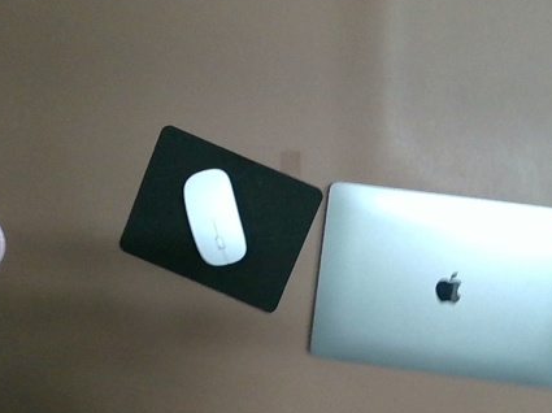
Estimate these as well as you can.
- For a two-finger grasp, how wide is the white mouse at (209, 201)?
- Approx. 5.6 cm.
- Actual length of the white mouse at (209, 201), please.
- Approx. 10.9 cm.
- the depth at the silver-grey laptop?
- Approx. 58.7 cm.
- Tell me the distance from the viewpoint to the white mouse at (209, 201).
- Approx. 57.6 cm.
